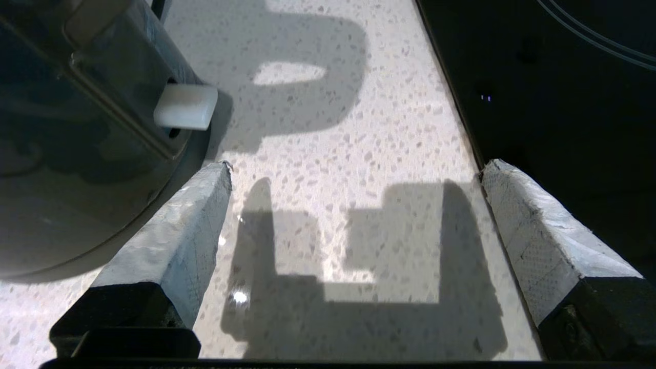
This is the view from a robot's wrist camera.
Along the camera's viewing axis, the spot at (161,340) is 6 cm out.
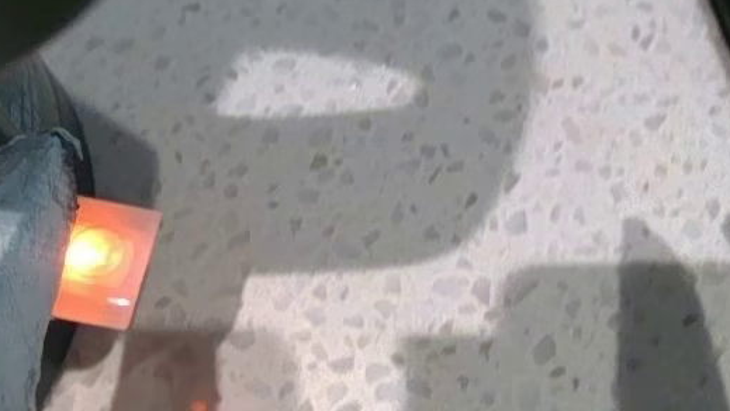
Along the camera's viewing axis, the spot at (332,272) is 17 cm out.
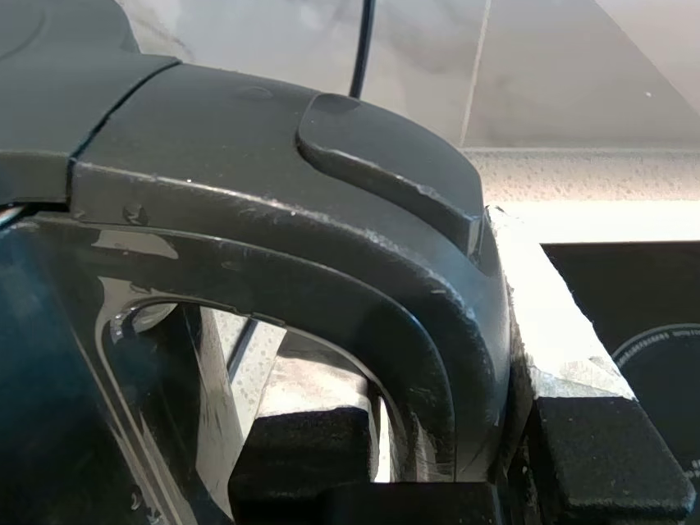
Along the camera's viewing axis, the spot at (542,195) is 45 cm out.
